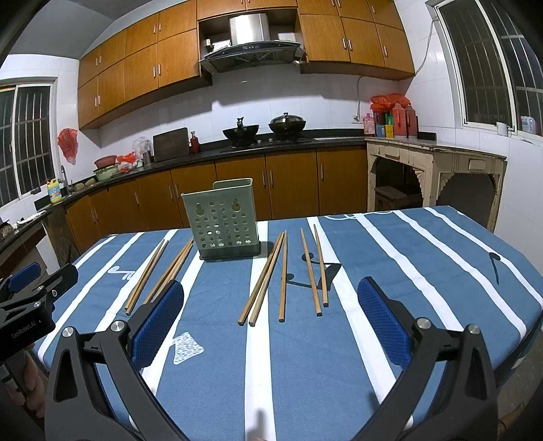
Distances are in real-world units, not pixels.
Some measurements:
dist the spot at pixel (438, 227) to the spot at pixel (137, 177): 1956 millimetres.
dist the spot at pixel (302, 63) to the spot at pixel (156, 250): 1945 millimetres.
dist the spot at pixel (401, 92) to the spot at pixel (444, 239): 2179 millimetres.
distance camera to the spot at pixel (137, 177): 1505 millimetres.
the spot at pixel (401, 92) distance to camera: 1641 millimetres.
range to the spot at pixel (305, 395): 151 millimetres.
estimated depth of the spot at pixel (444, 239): 361 millimetres.
